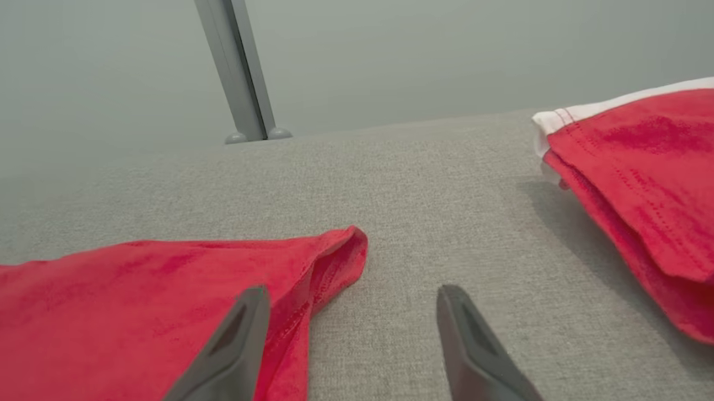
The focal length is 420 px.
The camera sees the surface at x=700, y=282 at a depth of one hundred forty-nine millimetres.
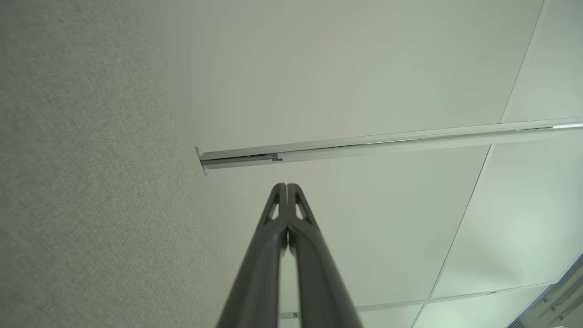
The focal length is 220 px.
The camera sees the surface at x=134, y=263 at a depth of two hundred two millimetres.
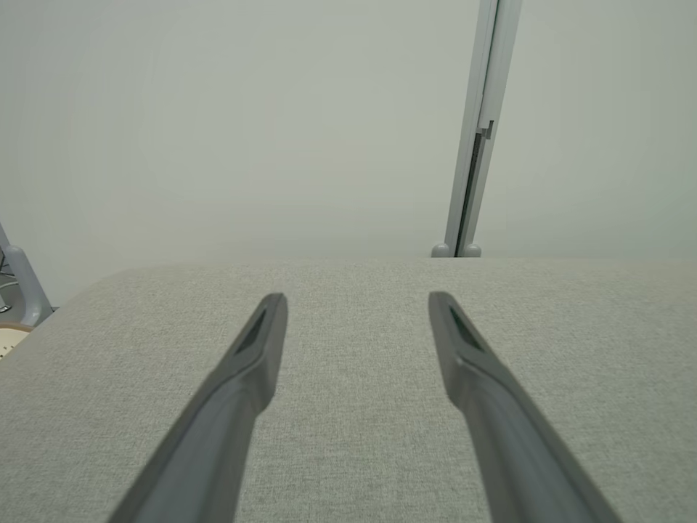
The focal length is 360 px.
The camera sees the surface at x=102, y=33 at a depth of six hundred thirty-seven millimetres.
